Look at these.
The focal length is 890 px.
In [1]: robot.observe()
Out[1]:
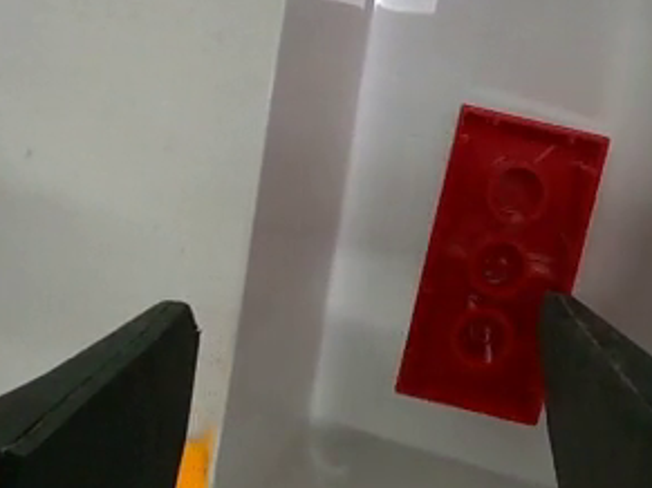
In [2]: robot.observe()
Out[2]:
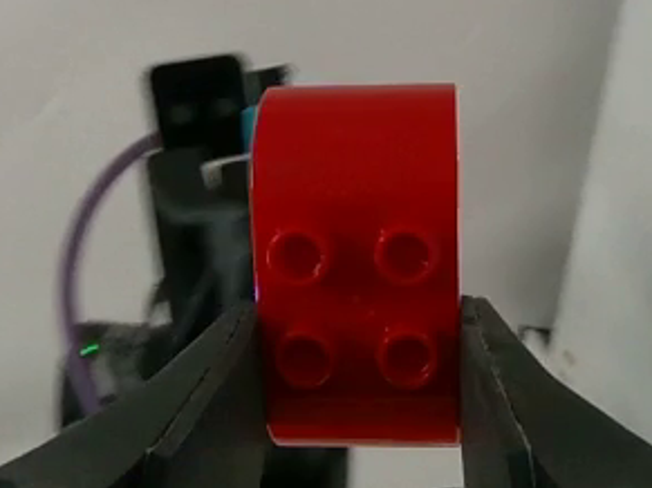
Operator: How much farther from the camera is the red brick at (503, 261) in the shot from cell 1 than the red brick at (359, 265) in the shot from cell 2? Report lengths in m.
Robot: 0.060
